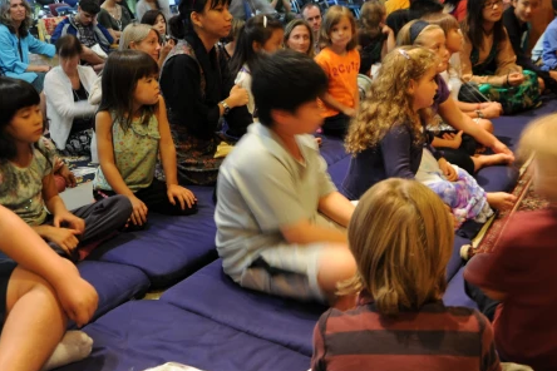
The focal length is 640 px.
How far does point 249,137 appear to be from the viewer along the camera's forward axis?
6.45ft

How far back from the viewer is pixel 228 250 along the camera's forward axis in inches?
83.7

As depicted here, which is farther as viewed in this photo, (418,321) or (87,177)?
(87,177)

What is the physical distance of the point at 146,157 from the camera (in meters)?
2.83

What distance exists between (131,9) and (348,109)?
4.44m

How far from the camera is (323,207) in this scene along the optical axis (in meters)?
2.16

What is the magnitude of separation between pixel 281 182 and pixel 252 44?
1.64 metres

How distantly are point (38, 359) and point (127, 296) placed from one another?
580mm

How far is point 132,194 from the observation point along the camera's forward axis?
2.74 meters

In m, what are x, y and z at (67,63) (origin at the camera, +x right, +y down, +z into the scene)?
(-1.41, -0.82, 4.36)

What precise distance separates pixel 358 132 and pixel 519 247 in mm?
1066

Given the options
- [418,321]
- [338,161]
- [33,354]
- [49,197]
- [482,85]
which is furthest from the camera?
[482,85]

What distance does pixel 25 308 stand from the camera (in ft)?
5.54

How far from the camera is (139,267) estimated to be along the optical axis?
7.75 ft

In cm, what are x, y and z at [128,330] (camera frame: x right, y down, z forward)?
(-44, 43, 195)

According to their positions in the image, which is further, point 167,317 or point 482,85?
point 482,85

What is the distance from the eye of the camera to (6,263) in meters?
1.88

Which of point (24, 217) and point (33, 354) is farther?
point (24, 217)

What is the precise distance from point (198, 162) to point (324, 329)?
6.85 feet

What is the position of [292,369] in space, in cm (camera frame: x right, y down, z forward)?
(4, 49, 174)

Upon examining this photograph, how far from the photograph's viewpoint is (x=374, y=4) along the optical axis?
4.91 meters

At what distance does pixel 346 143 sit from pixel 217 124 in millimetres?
951

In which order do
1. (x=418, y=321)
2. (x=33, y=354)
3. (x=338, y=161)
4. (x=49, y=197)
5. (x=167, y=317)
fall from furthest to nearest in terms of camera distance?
(x=338, y=161)
(x=49, y=197)
(x=167, y=317)
(x=33, y=354)
(x=418, y=321)
